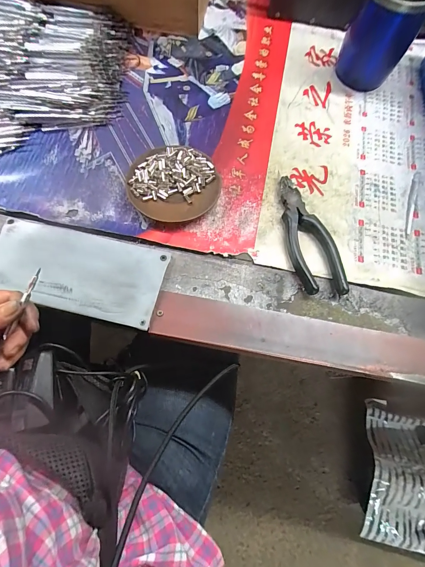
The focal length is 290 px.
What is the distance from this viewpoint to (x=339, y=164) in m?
0.412

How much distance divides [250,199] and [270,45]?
0.979 feet

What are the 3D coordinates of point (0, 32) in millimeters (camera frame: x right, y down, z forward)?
(-288, -341, 397)

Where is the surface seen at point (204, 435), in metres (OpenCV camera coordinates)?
(-0.011, 0.196, 0.376)

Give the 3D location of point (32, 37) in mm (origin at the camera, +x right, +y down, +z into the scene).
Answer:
(-251, -341, 406)

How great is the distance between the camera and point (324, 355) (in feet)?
1.051

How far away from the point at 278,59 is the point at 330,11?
110 millimetres

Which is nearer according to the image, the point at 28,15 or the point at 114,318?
the point at 114,318

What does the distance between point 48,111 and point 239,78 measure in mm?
283

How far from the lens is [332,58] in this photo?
19.10 inches

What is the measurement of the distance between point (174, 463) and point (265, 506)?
25.08 inches

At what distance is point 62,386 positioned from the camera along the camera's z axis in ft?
0.968

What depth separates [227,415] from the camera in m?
0.411

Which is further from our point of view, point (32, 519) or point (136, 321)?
point (136, 321)

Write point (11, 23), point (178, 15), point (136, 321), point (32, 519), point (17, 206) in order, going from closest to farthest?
point (32, 519) → point (136, 321) → point (17, 206) → point (11, 23) → point (178, 15)

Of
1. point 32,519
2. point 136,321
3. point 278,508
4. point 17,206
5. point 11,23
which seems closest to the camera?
point 32,519

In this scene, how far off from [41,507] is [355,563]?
36.34 inches

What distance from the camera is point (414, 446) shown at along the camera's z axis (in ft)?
2.537

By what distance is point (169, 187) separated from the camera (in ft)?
1.226

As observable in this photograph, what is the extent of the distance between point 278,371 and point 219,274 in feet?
2.109

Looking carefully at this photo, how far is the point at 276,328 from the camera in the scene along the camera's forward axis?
328mm

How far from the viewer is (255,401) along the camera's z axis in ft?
2.897

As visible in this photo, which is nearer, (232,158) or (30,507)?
(30,507)
